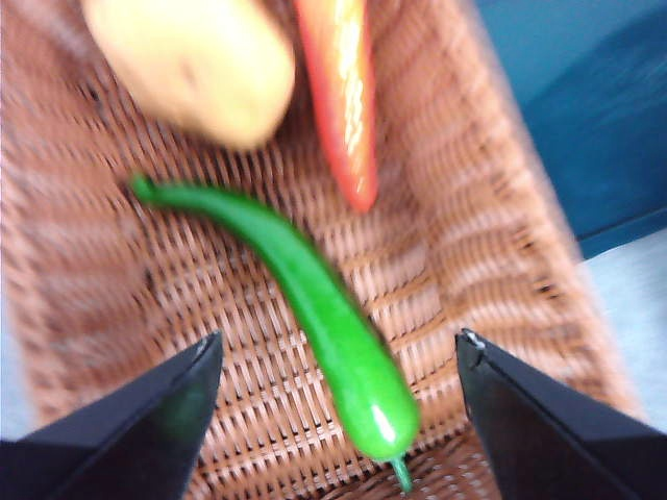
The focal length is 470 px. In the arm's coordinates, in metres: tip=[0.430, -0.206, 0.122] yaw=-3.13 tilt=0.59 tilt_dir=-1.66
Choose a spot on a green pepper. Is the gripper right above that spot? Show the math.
Green pepper: at (314, 293)
Spot straight below the gripper: (331, 350)
Gap right in the picture ≈ -0.008 m
Gap up in the picture ≈ 0.024 m
Picture right, in the arm's axes = (cos(yaw), sin(yaw)) = (cos(-3.13), sin(-3.13)) = (-1.000, -0.012)
Picture up, in the arm's axes = (-sin(yaw), cos(yaw)) = (0.012, -1.000)
Move = gap right × picture right + gap up × picture up = -0.008 × (-1.000, -0.012) + 0.024 × (0.012, -1.000) = (0.008, -0.024) m
Goal = tip + move = (0.430, -0.206) + (0.008, -0.024) = (0.438, -0.230) m
Length of the move = √(0.008² + (-0.024)²) = 0.025 m
Lined up (within 0.02 m)? 0.025 ≥ 0.02, so no
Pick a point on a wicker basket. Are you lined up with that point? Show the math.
Wicker basket: at (490, 251)
Spot straight below the gripper: (331, 350)
Gap right in the picture ≈ 0.067 m
Gap up in the picture ≈ 0.041 m
Picture right, in the arm's axes = (cos(yaw), sin(yaw)) = (cos(-3.13), sin(-3.13)) = (-1.000, -0.012)
Picture up, in the arm's axes = (-sin(yaw), cos(yaw)) = (0.012, -1.000)
Move = gap right × picture right + gap up × picture up = 0.067 × (-1.000, -0.012) + 0.041 × (0.012, -1.000) = (-0.067, -0.042) m
Goal = tip + move = (0.430, -0.206) + (-0.067, -0.042) = (0.363, -0.248) m
Length of the move = √((-0.067)² + (-0.042)²) = 0.079 m
Lined up (within 0.02 m)? 0.079 ≥ 0.02, so no
